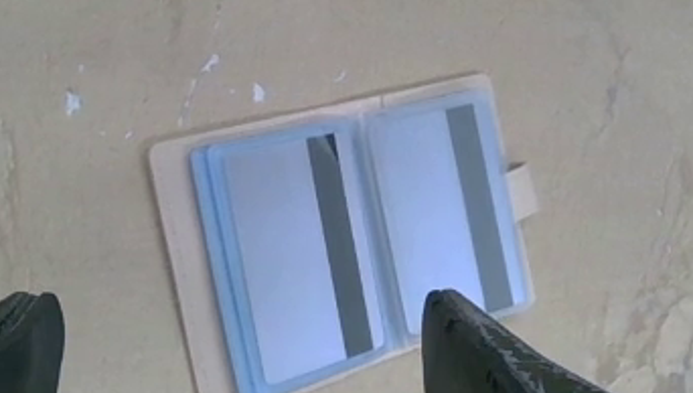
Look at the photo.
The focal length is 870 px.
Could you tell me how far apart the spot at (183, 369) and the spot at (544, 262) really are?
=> roughly 175 millimetres
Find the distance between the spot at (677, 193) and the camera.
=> I'd say 447 millimetres.
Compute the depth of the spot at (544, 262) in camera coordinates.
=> Roughly 401 millimetres.
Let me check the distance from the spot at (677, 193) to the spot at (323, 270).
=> ~211 millimetres
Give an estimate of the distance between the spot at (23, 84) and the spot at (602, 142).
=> It comes to 268 millimetres.
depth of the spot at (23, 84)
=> Maybe 283 millimetres.
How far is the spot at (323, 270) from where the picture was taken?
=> 333 millimetres or so.
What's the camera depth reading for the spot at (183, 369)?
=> About 311 millimetres from the camera.
